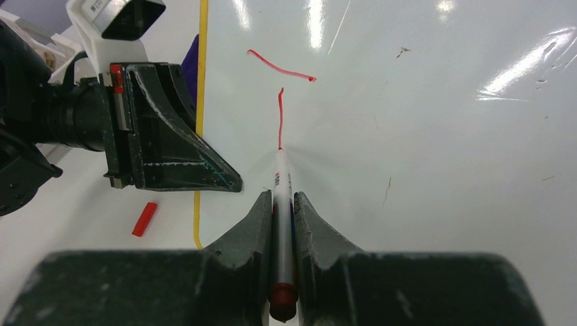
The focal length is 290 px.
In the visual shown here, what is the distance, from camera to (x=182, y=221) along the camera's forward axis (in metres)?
0.349

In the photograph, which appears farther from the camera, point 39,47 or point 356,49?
point 39,47

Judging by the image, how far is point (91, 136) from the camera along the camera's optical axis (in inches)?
9.33

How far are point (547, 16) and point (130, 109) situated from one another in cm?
25.9

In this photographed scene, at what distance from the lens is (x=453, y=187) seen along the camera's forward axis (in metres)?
0.194

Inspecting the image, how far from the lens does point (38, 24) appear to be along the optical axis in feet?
1.791

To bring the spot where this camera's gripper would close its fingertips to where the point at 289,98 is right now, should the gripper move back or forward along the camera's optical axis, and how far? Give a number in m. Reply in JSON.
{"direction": "forward", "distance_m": 0.053}

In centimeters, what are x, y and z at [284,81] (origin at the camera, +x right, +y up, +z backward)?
(-0.1, 5.6, -19.8)

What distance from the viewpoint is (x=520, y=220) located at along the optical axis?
0.190 metres

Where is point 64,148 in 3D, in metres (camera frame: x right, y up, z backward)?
(-0.311, 0.022, -0.406)

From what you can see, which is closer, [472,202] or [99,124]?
[472,202]

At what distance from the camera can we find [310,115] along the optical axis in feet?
0.666

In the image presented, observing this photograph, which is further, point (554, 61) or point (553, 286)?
point (553, 286)

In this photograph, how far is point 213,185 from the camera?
241mm

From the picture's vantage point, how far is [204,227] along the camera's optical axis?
28.7cm

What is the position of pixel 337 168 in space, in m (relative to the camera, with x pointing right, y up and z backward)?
(0.037, -0.003, -0.215)

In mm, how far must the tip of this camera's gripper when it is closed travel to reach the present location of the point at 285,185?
8

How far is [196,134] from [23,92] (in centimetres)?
13.0

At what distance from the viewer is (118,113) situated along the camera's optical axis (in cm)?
22.2

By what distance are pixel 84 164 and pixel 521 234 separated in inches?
19.00

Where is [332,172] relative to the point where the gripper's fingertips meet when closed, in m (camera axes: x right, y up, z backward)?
(0.035, 0.011, -0.068)

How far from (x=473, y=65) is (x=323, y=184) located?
12.0cm

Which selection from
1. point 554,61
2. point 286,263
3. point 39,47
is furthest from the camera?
point 39,47

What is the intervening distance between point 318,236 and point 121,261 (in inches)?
2.48

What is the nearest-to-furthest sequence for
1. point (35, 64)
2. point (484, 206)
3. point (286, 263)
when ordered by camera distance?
point (286, 263), point (484, 206), point (35, 64)

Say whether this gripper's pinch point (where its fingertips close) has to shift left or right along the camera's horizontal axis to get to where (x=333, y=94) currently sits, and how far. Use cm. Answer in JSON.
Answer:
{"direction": "right", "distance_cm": 3.2}

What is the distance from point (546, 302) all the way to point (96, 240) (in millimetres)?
432
